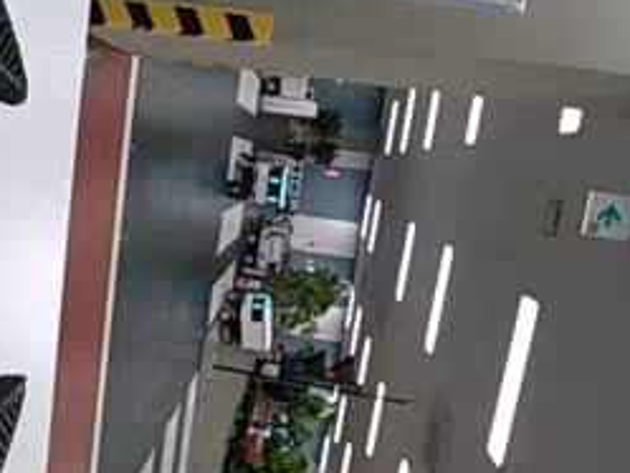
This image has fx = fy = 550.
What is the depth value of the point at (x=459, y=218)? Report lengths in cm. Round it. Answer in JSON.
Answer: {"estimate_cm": 634}
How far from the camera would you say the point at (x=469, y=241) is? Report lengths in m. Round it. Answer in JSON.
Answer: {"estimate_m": 5.87}
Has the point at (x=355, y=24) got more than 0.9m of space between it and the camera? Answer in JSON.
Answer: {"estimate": true}
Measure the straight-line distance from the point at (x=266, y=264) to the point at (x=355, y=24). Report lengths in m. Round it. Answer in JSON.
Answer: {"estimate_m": 7.90}
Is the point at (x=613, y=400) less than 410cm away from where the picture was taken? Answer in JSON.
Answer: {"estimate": true}
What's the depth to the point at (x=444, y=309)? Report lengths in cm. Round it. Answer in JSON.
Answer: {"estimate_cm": 635}
